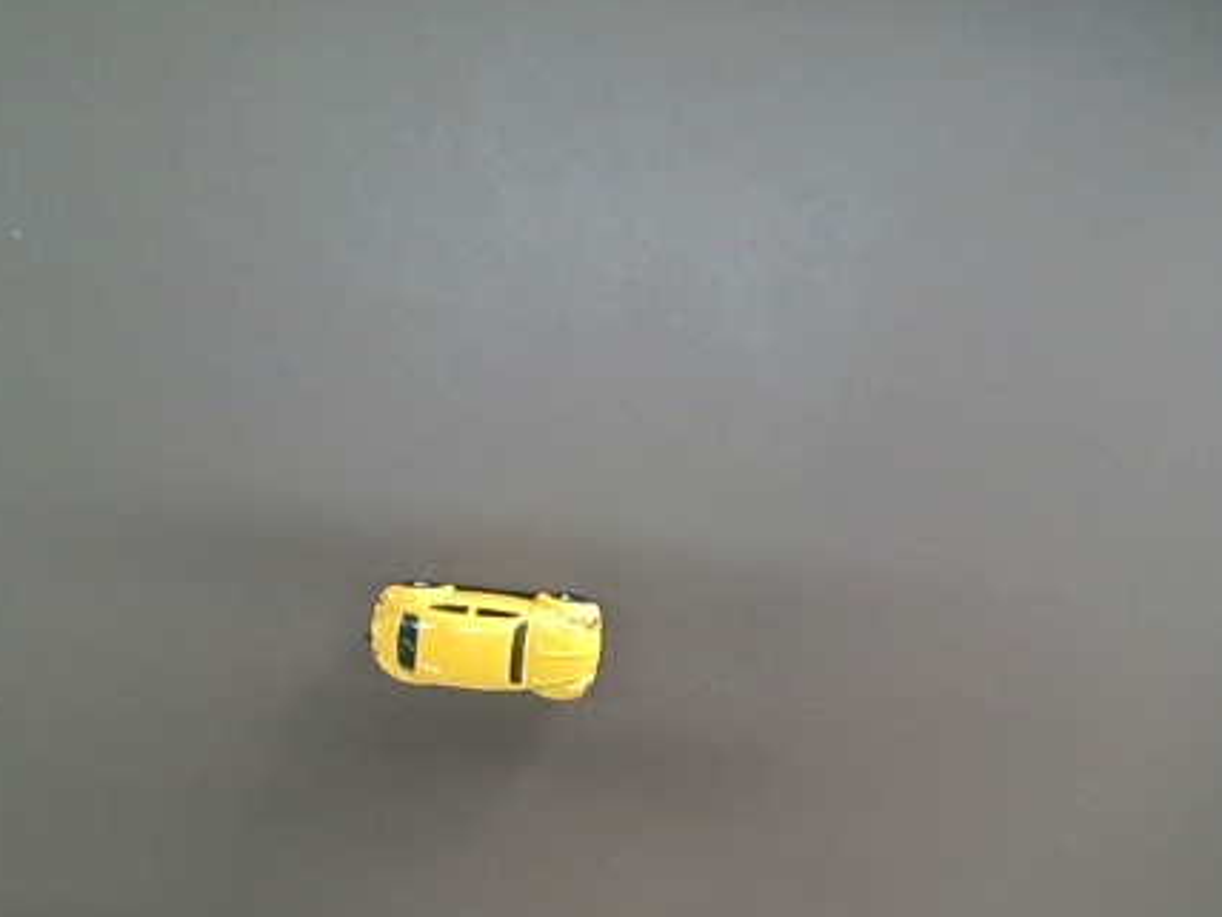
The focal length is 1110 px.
Width-wise, the yellow beetle car comes in at 0.046 m.
The true length of the yellow beetle car, not its pixel size, is 0.104 m.
